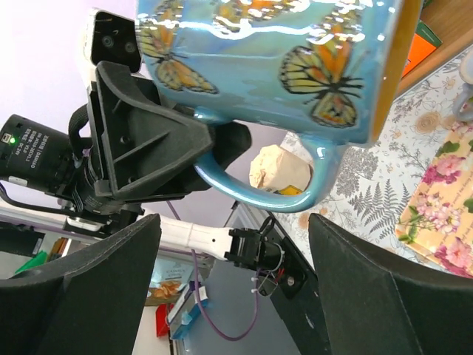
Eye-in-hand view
The horizontal direction the floral tray @ (434, 225) must move in the image to reach the mug @ (311, 68) is left.
The vertical direction in the picture that takes the mug @ (311, 68) to the floral tray @ (434, 225) is down.
the mug @ (311, 68) is the destination; in depth from the camera, the floral tray @ (434, 225) goes closer
